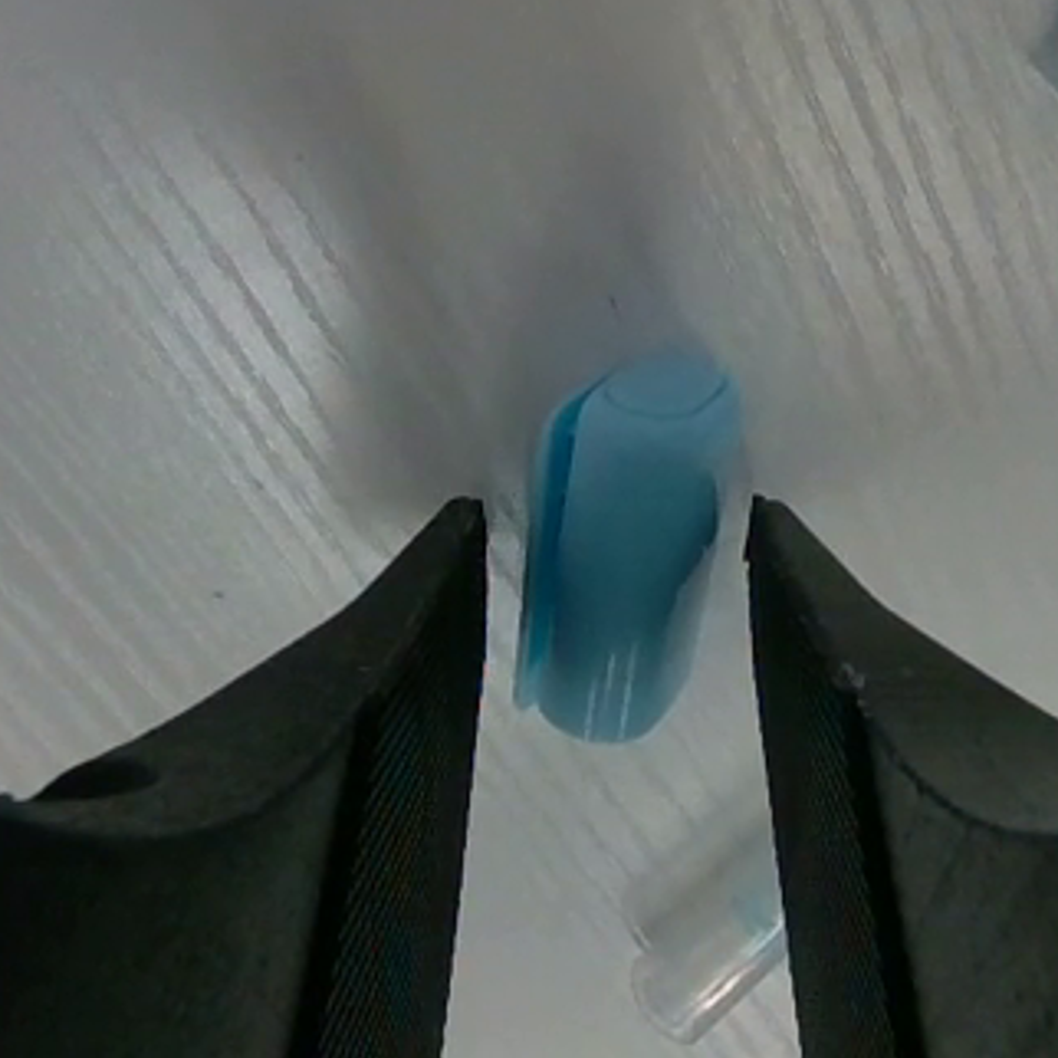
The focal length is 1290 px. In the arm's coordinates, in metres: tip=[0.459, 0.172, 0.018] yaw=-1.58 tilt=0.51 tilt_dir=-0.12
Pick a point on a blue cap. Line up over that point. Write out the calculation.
Blue cap: pixel (629, 471)
Where the gripper would land: (611, 530)
Error right in the picture ≈ 0.002 m
Error up in the picture ≈ 0.007 m
Picture right, in the arm's axes = (cos(yaw), sin(yaw)) = (cos(-1.58), sin(-1.58)) = (-0.009, -1.000)
Picture up, in the arm's axes = (-sin(yaw), cos(yaw)) = (1.000, -0.009)
Move = error right × picture right + error up × picture up = 0.002 × (-0.009, -1.000) + 0.007 × (1.000, -0.009) = (0.007, -0.002) m
Goal = tip + move = (0.459, 0.172) + (0.007, -0.002) = (0.466, 0.170) m
Distance to move = √(0.007² + (-0.002)²) = 0.007 m
Already lined up (within 0.02 m)? 0.007 < 0.02, so yes
